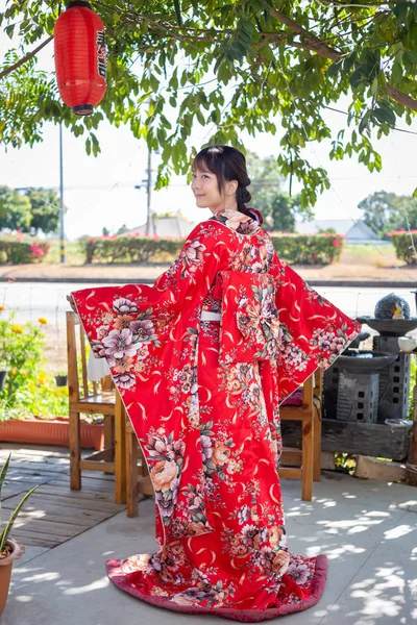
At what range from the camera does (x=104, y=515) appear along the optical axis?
3494 mm

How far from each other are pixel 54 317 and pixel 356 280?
9.55m

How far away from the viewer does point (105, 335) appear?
2.89 m

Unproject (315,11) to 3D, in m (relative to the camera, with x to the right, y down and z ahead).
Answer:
(0.61, -1.73, 4.52)

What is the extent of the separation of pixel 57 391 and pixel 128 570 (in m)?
3.11

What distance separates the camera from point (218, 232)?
274cm

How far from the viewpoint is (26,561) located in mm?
2904

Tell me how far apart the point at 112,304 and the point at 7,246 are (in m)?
25.2

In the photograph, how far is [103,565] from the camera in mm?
2900

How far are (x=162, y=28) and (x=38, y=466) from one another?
235 cm

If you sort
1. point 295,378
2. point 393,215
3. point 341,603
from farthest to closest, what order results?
point 393,215 > point 295,378 > point 341,603

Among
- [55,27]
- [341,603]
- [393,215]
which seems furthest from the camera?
[393,215]

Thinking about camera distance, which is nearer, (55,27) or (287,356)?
(287,356)

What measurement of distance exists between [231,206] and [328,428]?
180 cm

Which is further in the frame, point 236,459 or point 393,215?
point 393,215

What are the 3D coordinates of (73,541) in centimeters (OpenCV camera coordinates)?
(-54, 92, 316)

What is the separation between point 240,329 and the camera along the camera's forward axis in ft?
9.00

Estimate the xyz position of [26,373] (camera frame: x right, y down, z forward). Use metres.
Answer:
(-1.27, 0.42, 5.49)

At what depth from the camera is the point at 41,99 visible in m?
4.65

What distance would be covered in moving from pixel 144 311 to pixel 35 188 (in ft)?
102

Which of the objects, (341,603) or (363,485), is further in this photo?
(363,485)

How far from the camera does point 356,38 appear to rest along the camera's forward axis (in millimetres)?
4227

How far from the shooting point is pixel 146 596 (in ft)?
8.55
